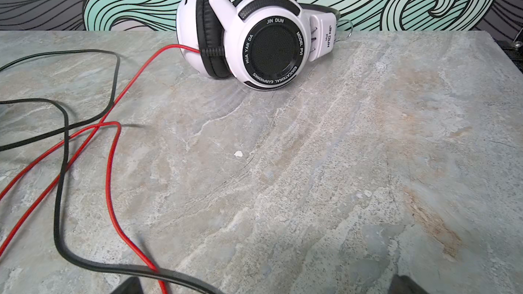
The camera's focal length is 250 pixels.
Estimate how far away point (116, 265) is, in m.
0.187
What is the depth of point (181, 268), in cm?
18.2
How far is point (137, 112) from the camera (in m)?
0.300
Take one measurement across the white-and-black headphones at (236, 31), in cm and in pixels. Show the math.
Physical size ≈ 17.1 cm
Edge pixels: (176, 14), (322, 55)
Size in the image = √((322 - 176)² + (55 - 14)²) = 152 px
